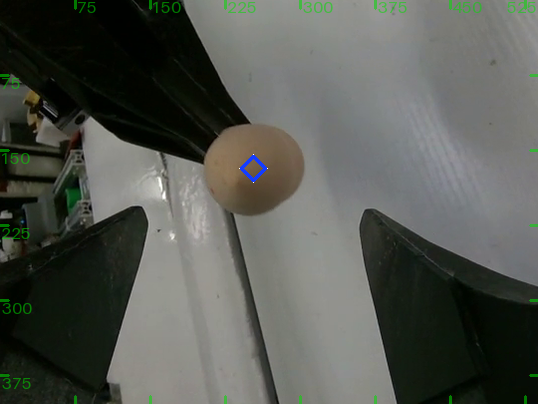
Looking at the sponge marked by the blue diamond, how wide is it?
approx. 35 mm
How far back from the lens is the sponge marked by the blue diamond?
approx. 126 mm
